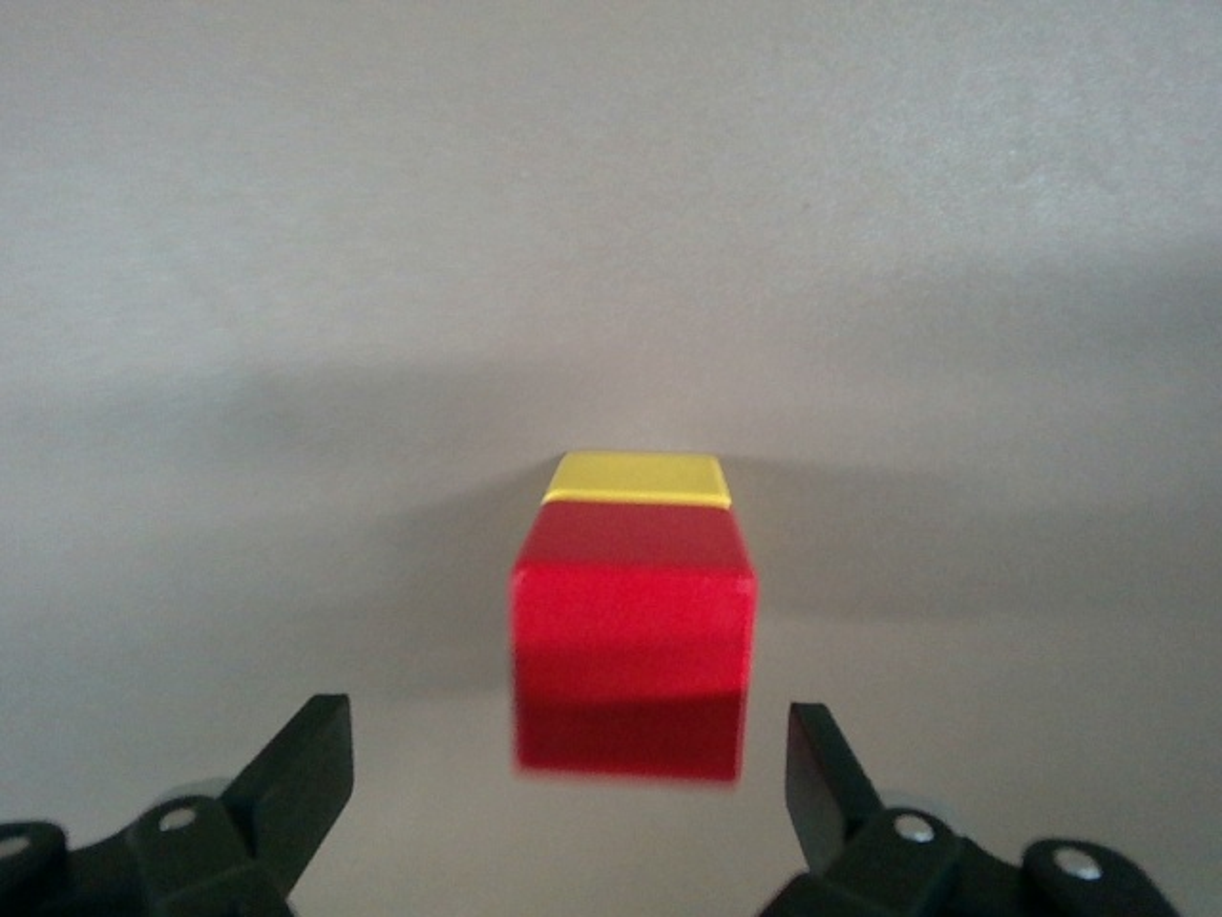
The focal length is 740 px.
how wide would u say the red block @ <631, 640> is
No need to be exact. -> 5 cm.
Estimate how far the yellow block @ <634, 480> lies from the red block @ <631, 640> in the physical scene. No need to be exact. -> 7 cm.
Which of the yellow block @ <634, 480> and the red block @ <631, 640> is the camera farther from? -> The yellow block.
